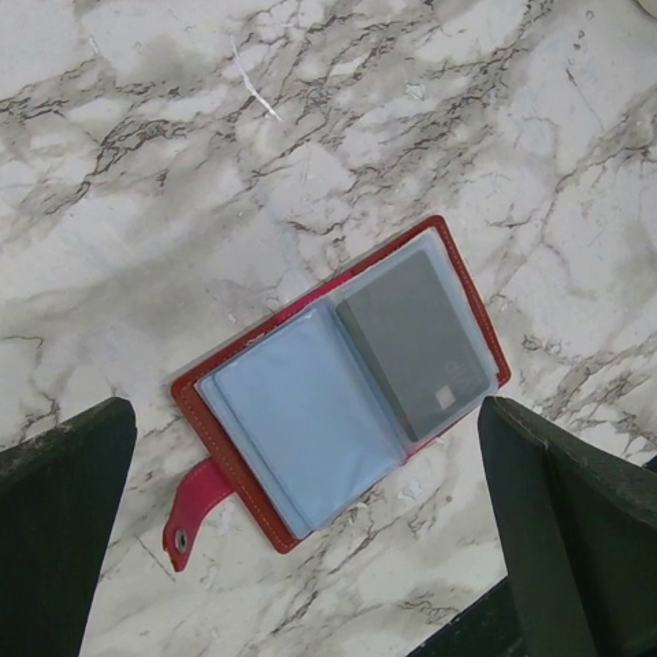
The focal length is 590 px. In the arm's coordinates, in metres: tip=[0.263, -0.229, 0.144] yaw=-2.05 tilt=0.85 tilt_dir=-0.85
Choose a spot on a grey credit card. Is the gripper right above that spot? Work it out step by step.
Grey credit card: pixel (398, 315)
Spot straight below the gripper: (210, 353)
Offset right in the image: about 0.090 m
Offset up in the image: about 0.016 m
Image right, in the arm's axes = (cos(yaw), sin(yaw)) = (cos(-2.05), sin(-2.05)) = (-0.461, -0.887)
Image up, in the arm's axes = (-sin(yaw), cos(yaw)) = (0.887, -0.461)
Move = offset right * image right + offset up * image up = 0.090 * (-0.461, -0.887) + 0.016 * (0.887, -0.461) = (-0.027, -0.087) m
Target = tip + move = (0.263, -0.229) + (-0.027, -0.087) = (0.236, -0.316) m
Length of the move = sqrt((-0.027)^2 + (-0.087)^2) = 0.091 m
Lined up (within 0.02 m)? 0.091 >= 0.02, so no
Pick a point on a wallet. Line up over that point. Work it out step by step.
Wallet: pixel (318, 400)
Spot straight below the gripper: (210, 353)
Offset right in the image: about 0.048 m
Offset up in the image: about -0.023 m
Image right, in the arm's axes = (cos(yaw), sin(yaw)) = (cos(-2.05), sin(-2.05)) = (-0.461, -0.887)
Image up, in the arm's axes = (-sin(yaw), cos(yaw)) = (0.887, -0.461)
Move = offset right * image right + offset up * image up = 0.048 * (-0.461, -0.887) + (-0.023) * (0.887, -0.461) = (-0.043, -0.032) m
Target = tip + move = (0.263, -0.229) + (-0.043, -0.032) = (0.220, -0.261) m
Length of the move = sqrt((-0.043)^2 + (-0.032)^2) = 0.054 m
Lined up to begin with (within 0.02 m)? 0.054 >= 0.02, so no
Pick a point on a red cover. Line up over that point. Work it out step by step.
Red cover: pixel (201, 492)
Spot straight below the gripper: (210, 353)
Offset right in the image: about -0.005 m
Offset up in the image: about -0.064 m
Image right, in the arm's axes = (cos(yaw), sin(yaw)) = (cos(-2.05), sin(-2.05)) = (-0.461, -0.887)
Image up, in the arm's axes = (-sin(yaw), cos(yaw)) = (0.887, -0.461)
Move = offset right * image right + offset up * image up = -0.005 * (-0.461, -0.887) + (-0.064) * (0.887, -0.461) = (-0.054, 0.034) m
Target = tip + move = (0.263, -0.229) + (-0.054, 0.034) = (0.209, -0.195) m
Length of the move = sqrt((-0.054)^2 + 0.034^2) = 0.064 m
Lined up to begin with (within 0.02 m)? 0.064 >= 0.02, so no
